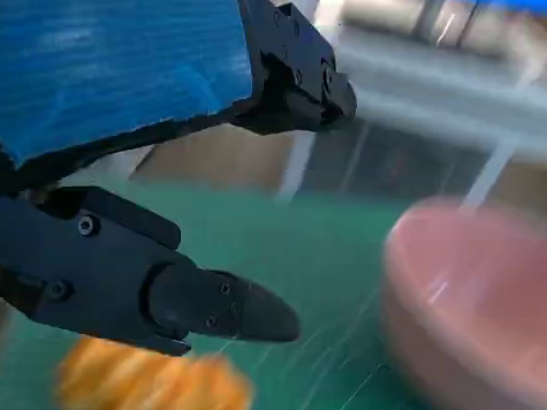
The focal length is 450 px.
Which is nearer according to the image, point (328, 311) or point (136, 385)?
point (136, 385)

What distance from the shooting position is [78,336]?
0.999 feet

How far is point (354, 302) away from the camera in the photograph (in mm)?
406

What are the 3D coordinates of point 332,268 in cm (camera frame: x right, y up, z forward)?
(5.7, -6.2, 43.8)

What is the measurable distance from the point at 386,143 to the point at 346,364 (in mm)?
1035

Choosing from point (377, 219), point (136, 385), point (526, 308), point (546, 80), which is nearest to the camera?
point (136, 385)

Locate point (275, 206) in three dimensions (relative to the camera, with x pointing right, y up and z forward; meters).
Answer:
(0.002, -0.002, 0.504)

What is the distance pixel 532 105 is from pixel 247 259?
0.73 meters

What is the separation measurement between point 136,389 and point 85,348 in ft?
0.13

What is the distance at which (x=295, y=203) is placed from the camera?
519 millimetres

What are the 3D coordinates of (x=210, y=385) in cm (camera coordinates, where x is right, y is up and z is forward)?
(-3.6, -10.2, 25.0)

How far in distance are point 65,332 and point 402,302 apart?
229 millimetres

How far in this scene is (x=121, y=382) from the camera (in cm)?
23.9

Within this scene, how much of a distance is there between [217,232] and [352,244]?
0.475 feet

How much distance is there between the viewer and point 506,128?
2.997ft

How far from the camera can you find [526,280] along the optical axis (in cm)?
37.8

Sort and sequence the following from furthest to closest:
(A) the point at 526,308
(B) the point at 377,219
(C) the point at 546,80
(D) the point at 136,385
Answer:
(C) the point at 546,80, (B) the point at 377,219, (A) the point at 526,308, (D) the point at 136,385

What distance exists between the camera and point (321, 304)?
0.39m

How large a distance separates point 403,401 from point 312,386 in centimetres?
7.0

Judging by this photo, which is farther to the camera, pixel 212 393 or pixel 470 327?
pixel 470 327

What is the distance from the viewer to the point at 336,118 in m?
0.13

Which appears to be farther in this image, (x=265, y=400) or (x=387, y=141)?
(x=387, y=141)

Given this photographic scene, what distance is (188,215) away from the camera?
1.481 feet
